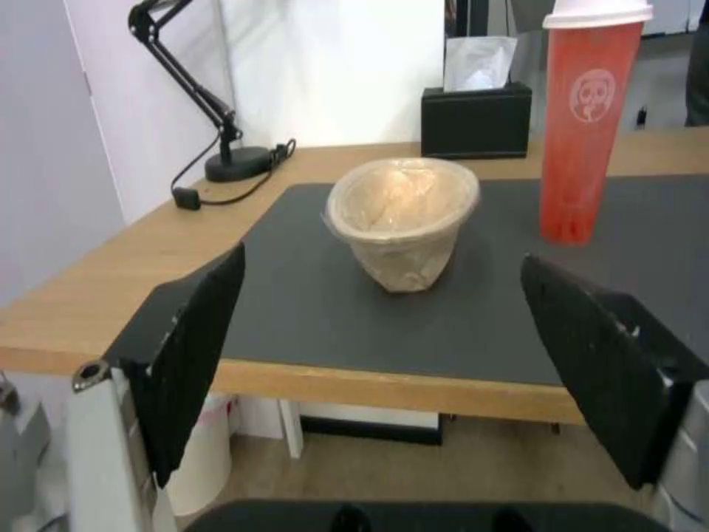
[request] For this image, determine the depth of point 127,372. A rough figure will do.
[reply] approx. 8cm
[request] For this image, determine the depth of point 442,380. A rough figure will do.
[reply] approx. 26cm
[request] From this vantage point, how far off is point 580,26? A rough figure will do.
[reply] approx. 32cm
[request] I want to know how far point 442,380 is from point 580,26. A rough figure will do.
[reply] approx. 27cm
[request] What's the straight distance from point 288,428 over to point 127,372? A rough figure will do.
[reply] approx. 121cm
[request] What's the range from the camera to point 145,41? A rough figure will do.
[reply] approx. 70cm
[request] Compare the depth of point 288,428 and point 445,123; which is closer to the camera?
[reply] point 445,123
